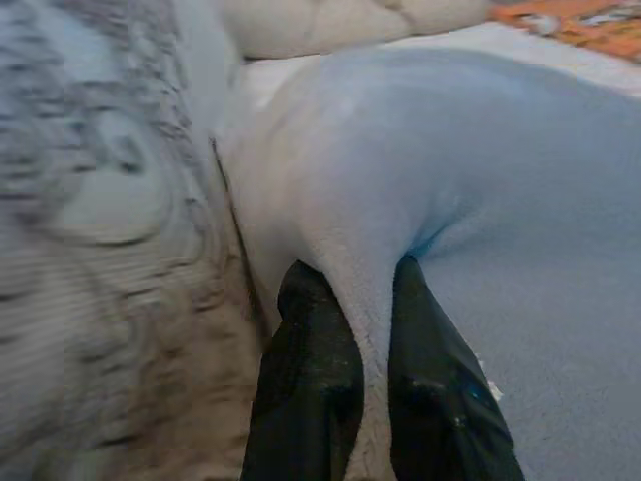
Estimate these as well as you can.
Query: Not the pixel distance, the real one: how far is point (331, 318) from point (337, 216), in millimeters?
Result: As the crow flies, point (331, 318) to point (337, 216) is 19 mm.
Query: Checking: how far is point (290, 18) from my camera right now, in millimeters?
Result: In this image, the depth of point (290, 18) is roughly 891 mm.
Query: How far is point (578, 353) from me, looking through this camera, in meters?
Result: The distance between the lens and point (578, 353) is 0.094 m.
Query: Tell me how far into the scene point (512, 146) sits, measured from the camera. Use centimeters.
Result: The z-distance from the camera to point (512, 146) is 11.8 cm.
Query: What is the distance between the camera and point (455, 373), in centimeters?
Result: Looking through the camera, point (455, 373) is about 6.0 cm away.
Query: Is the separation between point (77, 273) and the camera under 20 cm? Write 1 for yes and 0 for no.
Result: 1
